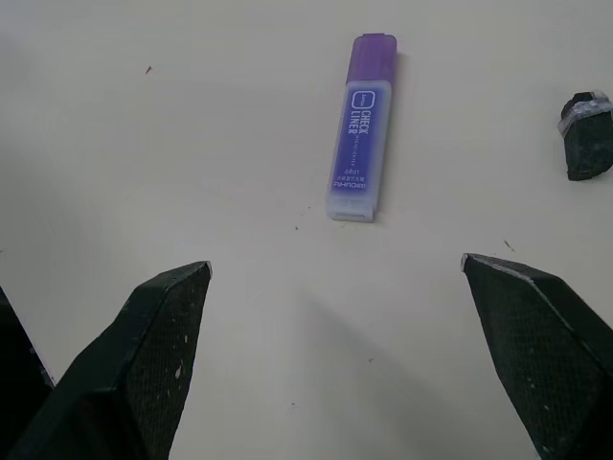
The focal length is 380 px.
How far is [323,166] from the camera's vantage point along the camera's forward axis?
0.205m

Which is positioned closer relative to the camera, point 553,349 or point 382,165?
point 553,349

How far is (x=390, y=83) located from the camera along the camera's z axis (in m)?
0.195

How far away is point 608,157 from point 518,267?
0.387ft

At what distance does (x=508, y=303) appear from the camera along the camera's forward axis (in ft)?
0.266

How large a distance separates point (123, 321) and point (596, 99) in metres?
0.201

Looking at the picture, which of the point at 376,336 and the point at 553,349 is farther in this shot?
the point at 376,336

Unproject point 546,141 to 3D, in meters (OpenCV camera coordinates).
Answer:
(0.119, -0.044, 0.182)

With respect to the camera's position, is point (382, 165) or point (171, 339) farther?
point (382, 165)

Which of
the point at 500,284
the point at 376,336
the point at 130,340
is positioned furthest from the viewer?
the point at 376,336

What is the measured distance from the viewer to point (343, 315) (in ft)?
0.560

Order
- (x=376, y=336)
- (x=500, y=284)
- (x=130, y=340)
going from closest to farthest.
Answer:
(x=130, y=340) → (x=500, y=284) → (x=376, y=336)

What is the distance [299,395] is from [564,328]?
11.8 cm

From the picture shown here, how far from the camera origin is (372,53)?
0.666ft

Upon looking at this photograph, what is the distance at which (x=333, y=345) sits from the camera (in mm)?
166

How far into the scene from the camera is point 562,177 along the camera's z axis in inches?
6.85

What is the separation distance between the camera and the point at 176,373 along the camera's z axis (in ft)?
0.249

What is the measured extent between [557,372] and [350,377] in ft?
0.336

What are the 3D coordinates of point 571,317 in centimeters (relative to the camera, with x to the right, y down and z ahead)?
(4.7, 1.5, 6.5)

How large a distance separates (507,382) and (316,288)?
10.6 cm

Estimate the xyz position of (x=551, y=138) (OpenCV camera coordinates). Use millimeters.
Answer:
(122, -45, 182)

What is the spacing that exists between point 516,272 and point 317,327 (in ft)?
0.348

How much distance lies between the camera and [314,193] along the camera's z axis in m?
0.200
